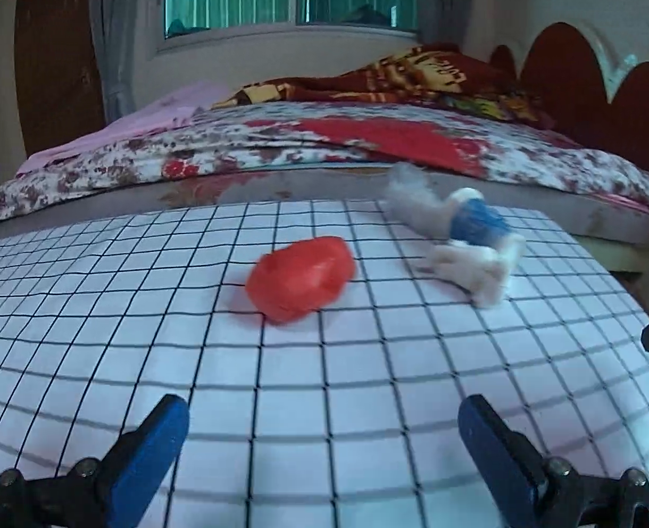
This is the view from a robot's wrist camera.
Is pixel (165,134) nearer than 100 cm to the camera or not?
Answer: Yes.
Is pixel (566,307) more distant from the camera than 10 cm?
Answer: Yes.
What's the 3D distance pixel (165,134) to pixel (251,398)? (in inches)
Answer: 20.5 in.
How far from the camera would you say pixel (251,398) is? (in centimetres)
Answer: 19.1 cm.
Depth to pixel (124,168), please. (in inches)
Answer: 18.4 in.
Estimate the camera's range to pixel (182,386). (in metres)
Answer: 0.195 m.
